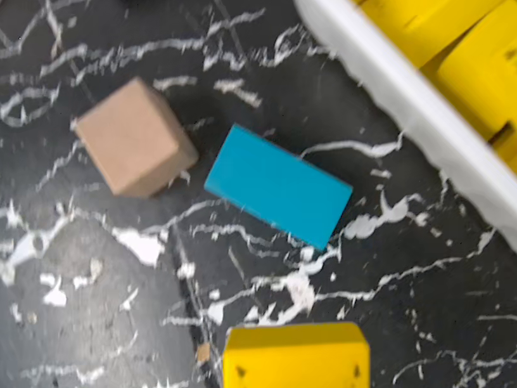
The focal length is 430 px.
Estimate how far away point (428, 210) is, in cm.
18.0
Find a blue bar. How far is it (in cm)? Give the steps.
Position in the image: (260, 177)
Opposite edges: (218, 155), (338, 220)
Size in the image = sqrt((338 - 218)^2 + (220 - 155)^2) = 136 px
Physical size ≈ 5.0 cm
Distance = focal length * physical size / size in the image = 430 * 5.0 / 136 = 15.8 cm
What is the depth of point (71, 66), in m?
0.185
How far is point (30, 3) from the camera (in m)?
0.186
